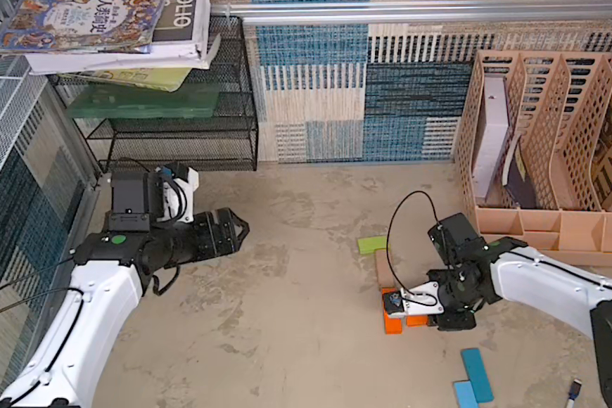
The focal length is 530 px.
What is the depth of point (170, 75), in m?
0.844
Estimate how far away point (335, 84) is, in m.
1.114
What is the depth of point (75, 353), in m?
0.477
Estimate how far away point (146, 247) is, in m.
0.607
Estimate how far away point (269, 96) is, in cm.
112.9
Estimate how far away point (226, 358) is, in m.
0.946
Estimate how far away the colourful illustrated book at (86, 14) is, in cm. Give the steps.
Endpoints: (9, 13), (162, 16)
Physical span ≈ 23.7 cm
Span in pixels = √((162 - 9)² + (16 - 13)²) = 153 px
Distance = focal length × physical span / span in pixels = 530 × 23.7 / 153 = 82.1 cm
